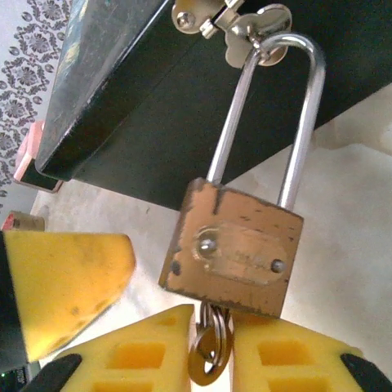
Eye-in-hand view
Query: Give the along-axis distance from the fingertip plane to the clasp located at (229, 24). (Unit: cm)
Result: Approximately 3.8 centimetres.
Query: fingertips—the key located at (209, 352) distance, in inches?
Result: That's about 0.6 inches.
